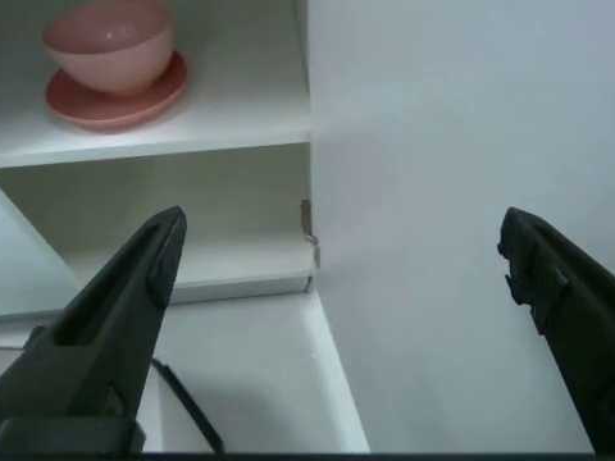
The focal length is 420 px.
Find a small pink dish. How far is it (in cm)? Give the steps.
Location: (94, 109)
Endpoints: (50, 106), (185, 85)
Span in the image = sqrt((185 - 50)^2 + (106 - 85)^2) = 137 px
Actual span: about 15.4 cm
Depth = focal length * actual span / span in the image = 420 * 15.4 / 137 = 47.2 cm
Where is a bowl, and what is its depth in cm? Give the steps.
Location: (117, 53)
Endpoints: (46, 47), (172, 47)
Span in the image = 172 - 46 = 126 px
Actual span: about 13.3 cm
Depth = focal length * actual span / span in the image = 420 * 13.3 / 126 = 44.3 cm
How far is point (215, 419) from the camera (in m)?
0.658
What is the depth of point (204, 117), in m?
0.484
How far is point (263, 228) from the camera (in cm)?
71.0
